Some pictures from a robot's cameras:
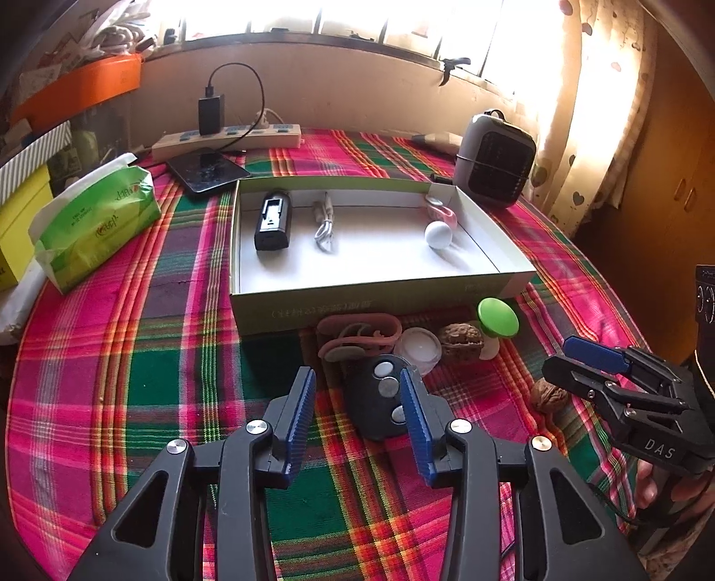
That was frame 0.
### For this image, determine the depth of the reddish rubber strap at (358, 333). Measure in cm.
15.9 centimeters

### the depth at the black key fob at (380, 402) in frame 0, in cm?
13.0 centimeters

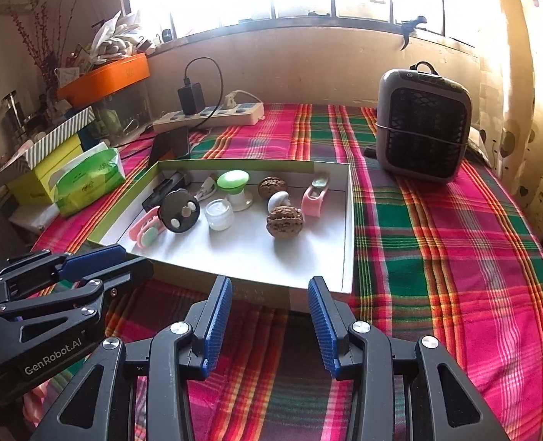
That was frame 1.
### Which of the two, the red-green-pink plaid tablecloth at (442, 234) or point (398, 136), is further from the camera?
Point (398, 136)

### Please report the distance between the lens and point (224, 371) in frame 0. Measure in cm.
14.0 centimeters

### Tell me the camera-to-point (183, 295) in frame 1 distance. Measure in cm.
17.7 centimeters

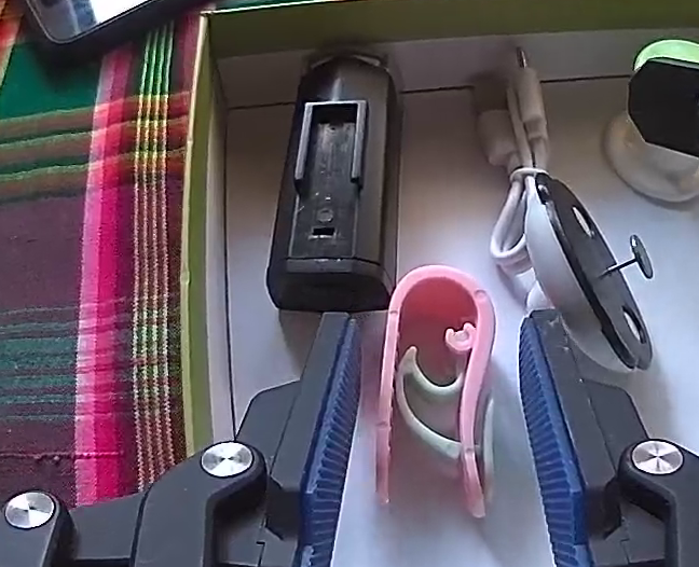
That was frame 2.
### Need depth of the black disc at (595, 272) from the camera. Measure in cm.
12.8 centimeters

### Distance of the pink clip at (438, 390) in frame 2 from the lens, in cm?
12.8 centimeters

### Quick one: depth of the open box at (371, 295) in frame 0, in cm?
16.0 centimeters

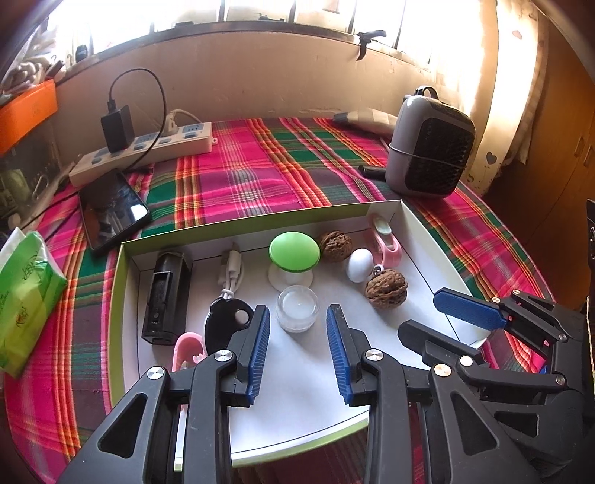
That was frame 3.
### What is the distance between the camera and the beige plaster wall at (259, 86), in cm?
37.7 centimeters

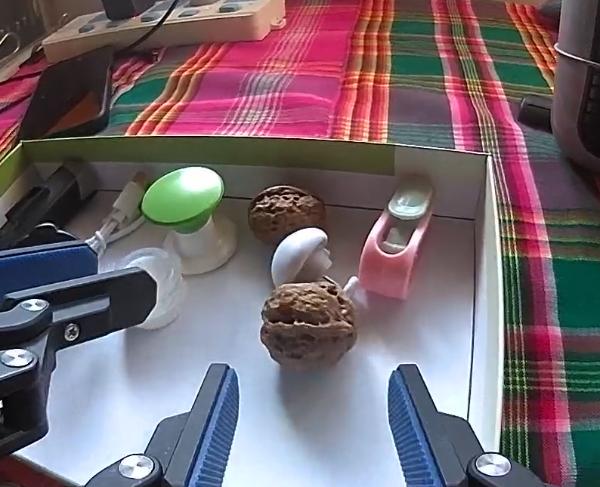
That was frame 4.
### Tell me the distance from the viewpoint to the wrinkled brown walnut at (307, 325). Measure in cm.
13.6 centimeters

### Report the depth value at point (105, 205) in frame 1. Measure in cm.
29.3 centimeters

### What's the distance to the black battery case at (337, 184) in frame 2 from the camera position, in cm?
14.4 centimeters

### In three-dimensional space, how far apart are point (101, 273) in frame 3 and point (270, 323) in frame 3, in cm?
16.1 centimeters

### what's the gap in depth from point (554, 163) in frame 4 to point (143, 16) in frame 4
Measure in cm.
16.7 centimeters

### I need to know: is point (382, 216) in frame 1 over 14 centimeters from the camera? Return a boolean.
True

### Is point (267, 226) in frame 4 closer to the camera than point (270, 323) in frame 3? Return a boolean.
False

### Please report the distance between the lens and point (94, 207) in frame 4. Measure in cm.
22.5 centimeters

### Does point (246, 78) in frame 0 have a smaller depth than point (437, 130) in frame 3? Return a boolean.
False

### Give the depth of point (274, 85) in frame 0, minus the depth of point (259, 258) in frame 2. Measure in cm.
25.1 centimeters

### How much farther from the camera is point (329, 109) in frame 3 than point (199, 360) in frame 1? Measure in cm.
39.6 centimeters

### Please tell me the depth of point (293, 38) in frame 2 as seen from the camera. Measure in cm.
16.2 centimeters

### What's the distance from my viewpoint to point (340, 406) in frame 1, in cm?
10.8 centimeters

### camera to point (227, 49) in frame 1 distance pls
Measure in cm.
47.1 centimeters

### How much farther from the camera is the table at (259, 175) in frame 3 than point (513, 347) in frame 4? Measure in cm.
10.7 centimeters

